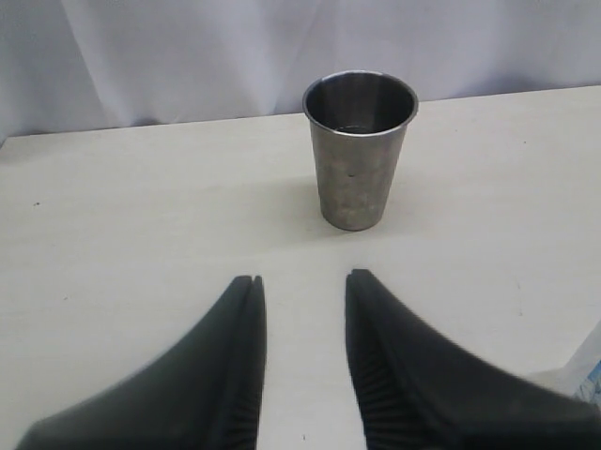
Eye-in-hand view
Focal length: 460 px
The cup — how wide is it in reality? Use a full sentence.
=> The cup has a width of 7cm.
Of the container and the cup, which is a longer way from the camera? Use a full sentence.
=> In this photo, of the container and the cup, the more distant one is the cup.
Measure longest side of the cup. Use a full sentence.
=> Based on the photo, the length of the cup is estimated at 13cm.
